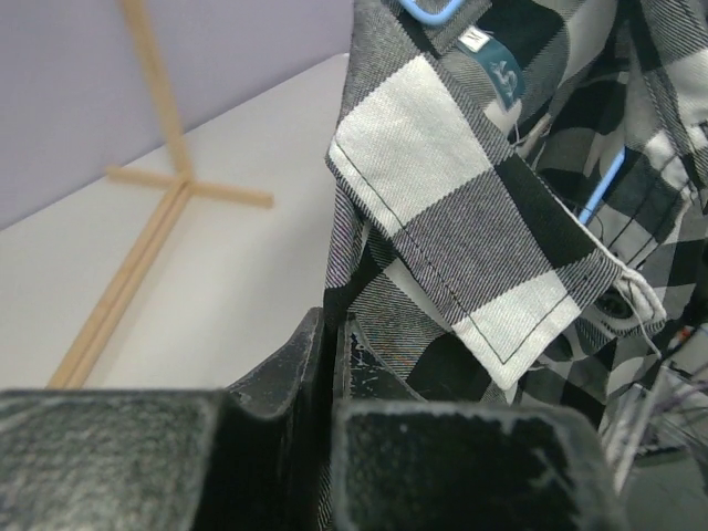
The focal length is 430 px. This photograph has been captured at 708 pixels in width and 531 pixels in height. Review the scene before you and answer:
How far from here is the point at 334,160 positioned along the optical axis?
0.148 m

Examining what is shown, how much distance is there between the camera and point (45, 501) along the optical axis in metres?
0.029

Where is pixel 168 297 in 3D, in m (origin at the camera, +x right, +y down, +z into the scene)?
(-0.244, 0.038, 0.572)

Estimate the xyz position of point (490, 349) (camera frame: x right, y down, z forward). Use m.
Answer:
(0.047, 0.028, 0.148)

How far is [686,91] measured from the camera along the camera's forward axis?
6.89 inches

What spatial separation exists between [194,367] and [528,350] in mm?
456

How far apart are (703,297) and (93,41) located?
808mm

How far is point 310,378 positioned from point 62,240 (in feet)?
2.191

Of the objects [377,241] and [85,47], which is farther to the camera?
[85,47]

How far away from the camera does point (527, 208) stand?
0.150 m

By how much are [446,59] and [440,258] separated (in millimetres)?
72

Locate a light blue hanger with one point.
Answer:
(440,14)

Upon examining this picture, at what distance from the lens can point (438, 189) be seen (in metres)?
0.152

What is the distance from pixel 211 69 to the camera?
749 millimetres

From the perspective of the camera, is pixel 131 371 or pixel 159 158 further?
pixel 159 158

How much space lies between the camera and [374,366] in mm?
95

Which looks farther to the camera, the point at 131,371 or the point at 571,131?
the point at 131,371

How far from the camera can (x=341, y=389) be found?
0.082 m
